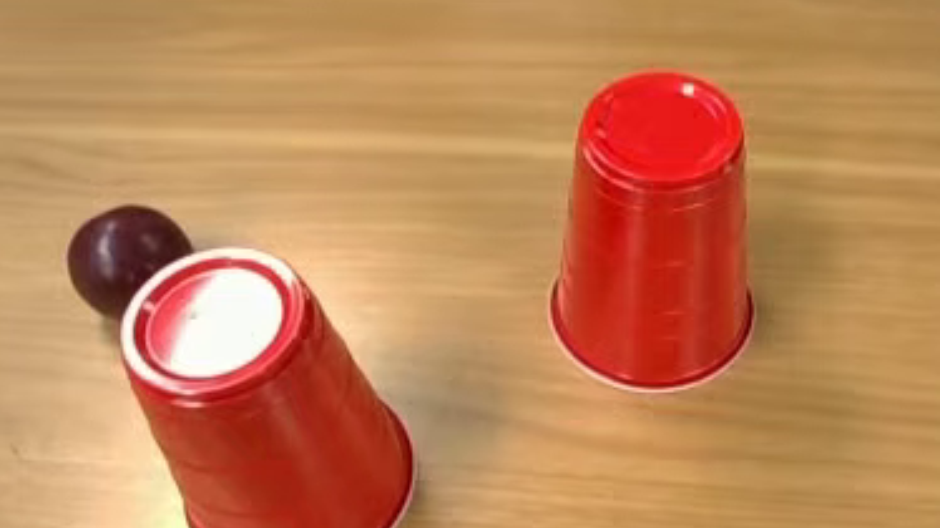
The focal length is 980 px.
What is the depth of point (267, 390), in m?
0.310
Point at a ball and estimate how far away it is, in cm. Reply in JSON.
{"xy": [126, 260], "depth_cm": 43.3}
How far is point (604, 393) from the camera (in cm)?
43.7
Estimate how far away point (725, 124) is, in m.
0.372
